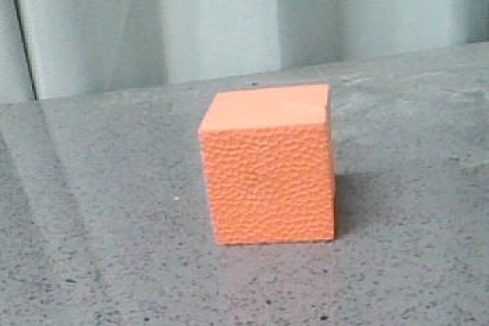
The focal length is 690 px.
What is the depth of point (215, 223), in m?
0.34
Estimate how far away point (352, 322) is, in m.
0.27
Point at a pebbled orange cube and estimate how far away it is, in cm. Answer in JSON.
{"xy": [267, 154], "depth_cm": 31.4}
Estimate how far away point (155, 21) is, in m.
0.62
